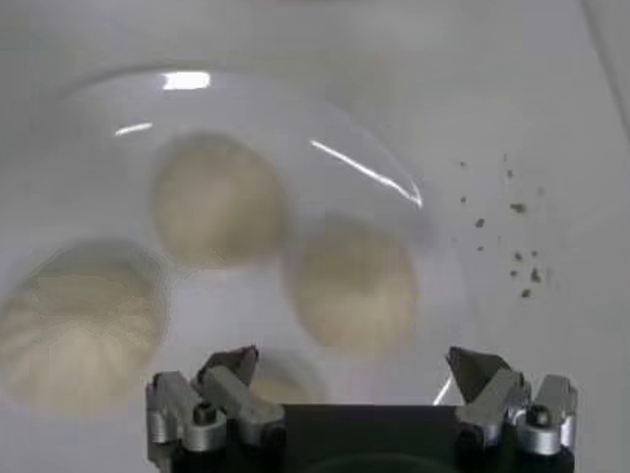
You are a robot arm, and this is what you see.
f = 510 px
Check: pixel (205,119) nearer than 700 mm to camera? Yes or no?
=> yes
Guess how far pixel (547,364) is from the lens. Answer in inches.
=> Pixel (547,364) sits about 14 in away.
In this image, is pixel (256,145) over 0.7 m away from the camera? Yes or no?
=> no
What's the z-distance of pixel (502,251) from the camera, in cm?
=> It's 39 cm away.
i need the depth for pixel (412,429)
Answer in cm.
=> 15 cm, roughly.
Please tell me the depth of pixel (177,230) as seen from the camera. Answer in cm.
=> Depth: 32 cm.
